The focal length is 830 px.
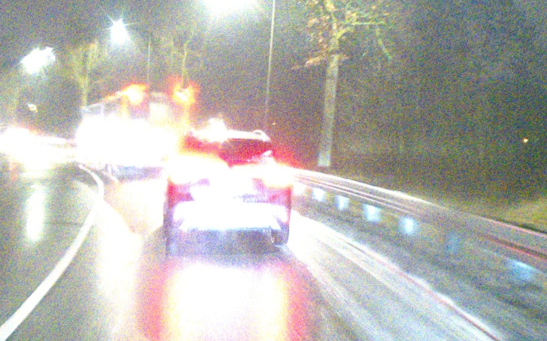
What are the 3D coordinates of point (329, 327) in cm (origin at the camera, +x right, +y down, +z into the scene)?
(44, 120, 672)

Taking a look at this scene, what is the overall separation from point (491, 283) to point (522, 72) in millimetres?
30417

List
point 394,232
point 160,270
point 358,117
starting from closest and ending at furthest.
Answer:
point 160,270, point 394,232, point 358,117

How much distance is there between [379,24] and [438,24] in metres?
13.2

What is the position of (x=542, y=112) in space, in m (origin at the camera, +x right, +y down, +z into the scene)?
(11.63, -2.41, 36.14)

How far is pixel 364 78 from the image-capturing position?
108ft

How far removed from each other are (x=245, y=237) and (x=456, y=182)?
1816cm

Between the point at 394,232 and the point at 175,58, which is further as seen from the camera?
the point at 175,58

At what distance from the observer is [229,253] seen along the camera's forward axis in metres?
10.3

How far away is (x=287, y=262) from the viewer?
10465 mm

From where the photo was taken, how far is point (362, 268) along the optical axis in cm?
962

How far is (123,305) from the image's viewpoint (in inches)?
291

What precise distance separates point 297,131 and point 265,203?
963 millimetres

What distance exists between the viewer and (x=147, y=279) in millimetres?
8648

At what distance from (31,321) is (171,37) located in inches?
1475

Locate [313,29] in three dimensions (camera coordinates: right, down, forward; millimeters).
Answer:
(947, -3211, 19707)

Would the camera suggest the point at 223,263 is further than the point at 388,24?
No

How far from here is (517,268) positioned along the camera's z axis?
823 cm

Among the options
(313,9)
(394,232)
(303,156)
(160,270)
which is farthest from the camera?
(313,9)

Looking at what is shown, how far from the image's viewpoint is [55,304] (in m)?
7.28

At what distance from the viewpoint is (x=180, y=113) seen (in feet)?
93.9

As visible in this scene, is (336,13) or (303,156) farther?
(336,13)

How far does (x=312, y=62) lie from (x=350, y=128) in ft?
41.9
